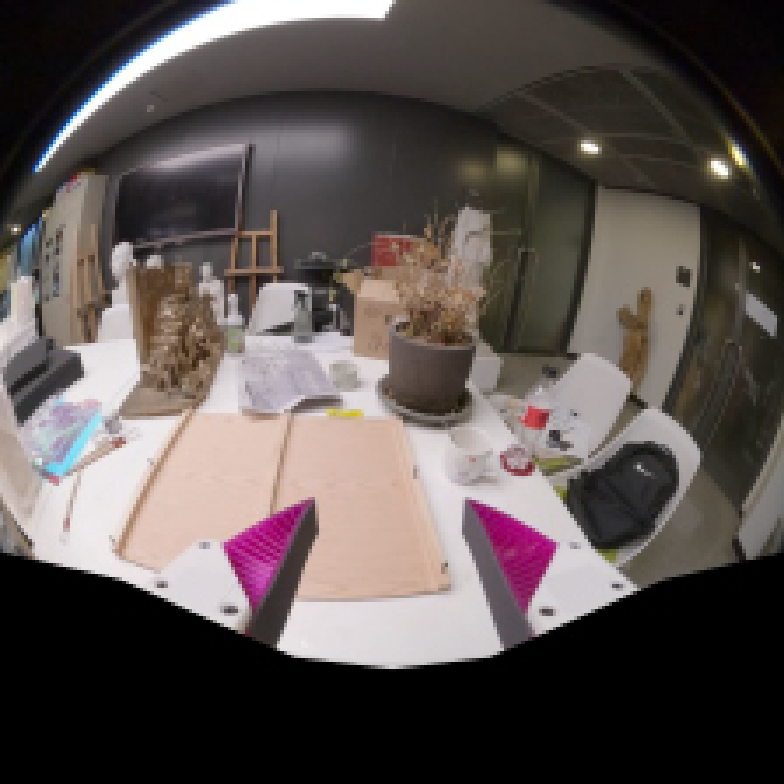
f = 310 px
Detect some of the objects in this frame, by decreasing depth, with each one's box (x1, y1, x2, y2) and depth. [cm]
1. wooden figure sculpture: [620, 287, 651, 392]; 250.5 cm
2. wooden easel: [224, 210, 284, 315]; 226.5 cm
3. white chair: [245, 284, 312, 336]; 188.6 cm
4. white chair: [553, 354, 630, 455]; 125.1 cm
5. plastic bottle: [294, 290, 312, 343]; 113.0 cm
6. cardboard box: [354, 280, 402, 360]; 99.8 cm
7. plastic bottle: [224, 294, 245, 354]; 93.2 cm
8. newspaper: [238, 346, 340, 413]; 86.0 cm
9. black backpack: [567, 441, 679, 550]; 75.6 cm
10. brown sculpture: [119, 266, 224, 420]; 72.9 cm
11. potted dried plant: [388, 214, 483, 413]; 67.6 cm
12. white mug: [444, 427, 494, 483]; 54.1 cm
13. wooden board: [119, 413, 452, 598]; 51.8 cm

